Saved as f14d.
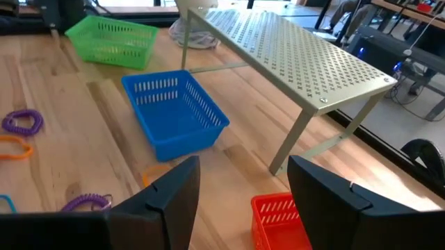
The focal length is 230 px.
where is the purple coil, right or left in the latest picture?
left
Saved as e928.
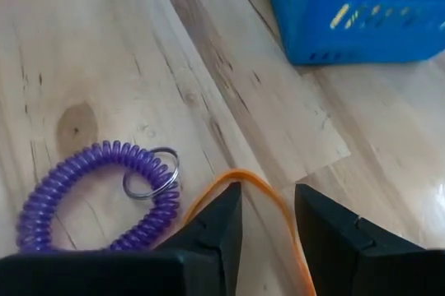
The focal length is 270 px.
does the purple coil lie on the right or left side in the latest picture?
left
